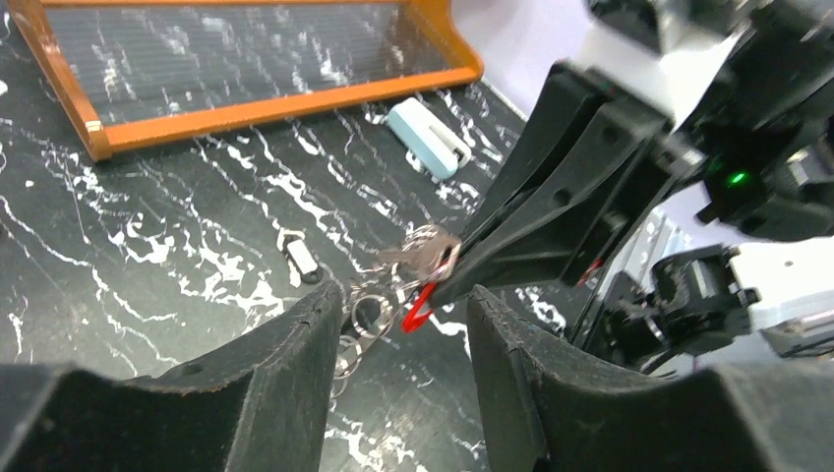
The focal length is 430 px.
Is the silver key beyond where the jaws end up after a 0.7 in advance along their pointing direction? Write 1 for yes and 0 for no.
1
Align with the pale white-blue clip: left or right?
Right
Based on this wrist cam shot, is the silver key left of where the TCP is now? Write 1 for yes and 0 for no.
0
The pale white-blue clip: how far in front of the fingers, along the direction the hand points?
12.3 in
